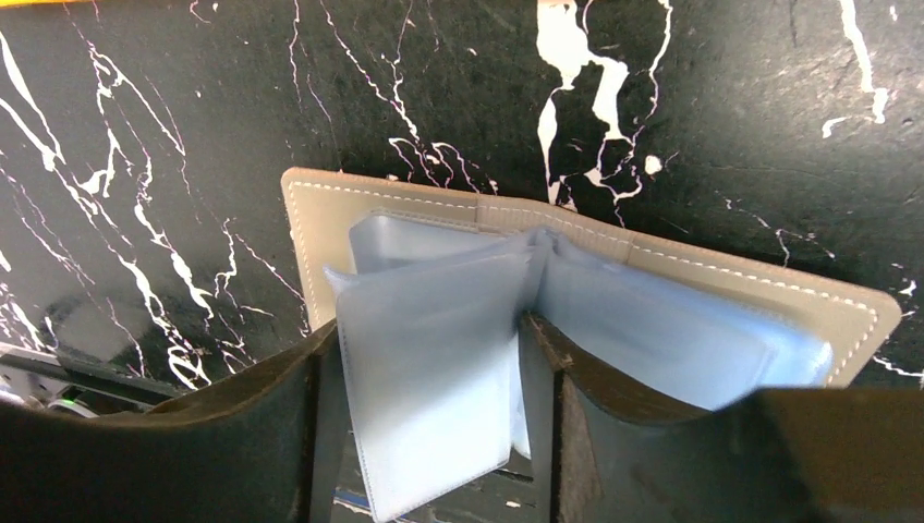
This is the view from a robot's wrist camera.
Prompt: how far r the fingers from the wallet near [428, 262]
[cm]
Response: 2.8cm.

